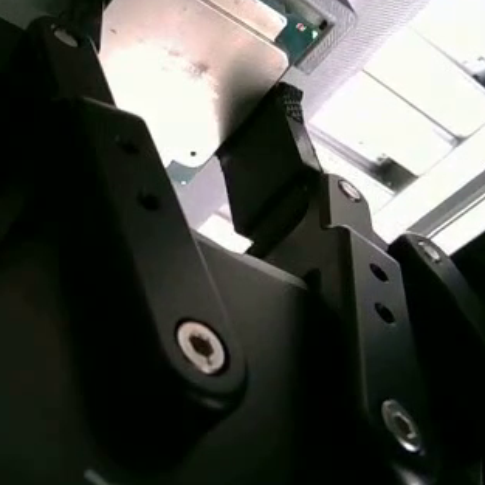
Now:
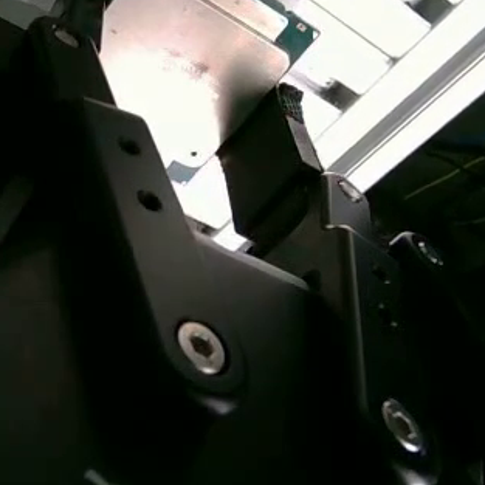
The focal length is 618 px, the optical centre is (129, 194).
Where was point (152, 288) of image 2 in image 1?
on the gripper
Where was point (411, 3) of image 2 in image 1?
[480, 77]
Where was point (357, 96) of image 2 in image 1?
[414, 177]
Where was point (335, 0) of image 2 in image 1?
[394, 74]
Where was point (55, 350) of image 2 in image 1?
on the gripper
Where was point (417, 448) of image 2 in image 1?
on the gripper
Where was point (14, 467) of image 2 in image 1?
on the gripper
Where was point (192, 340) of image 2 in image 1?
on the gripper
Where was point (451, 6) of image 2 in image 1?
out of view
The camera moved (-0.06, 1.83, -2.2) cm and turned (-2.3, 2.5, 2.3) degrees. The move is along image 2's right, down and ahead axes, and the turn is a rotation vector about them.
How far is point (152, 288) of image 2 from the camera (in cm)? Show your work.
Match in image 1: it moves with the camera, so can't triangulate
Depth by eye ~ 7.2 cm
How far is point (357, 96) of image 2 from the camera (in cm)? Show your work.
Match in image 1: (414, 177)
Lens distortion: small
With the camera's turn undone = (414, 177) rotated by (2.3, -2.5, -2.3) degrees = (381, 142)
Shift in y = 142 - 96 = 46 px
Pixels from centre = 142 - 194 = -52 px
Depth = (focal length * move down - pixels from centre * move ahead) / shift = (618 * 1.83 - (-52) * (-2.2)) / 46 = (1130.94 - 114.4) / 46 = 1016.54 / 46 = 22.1 cm
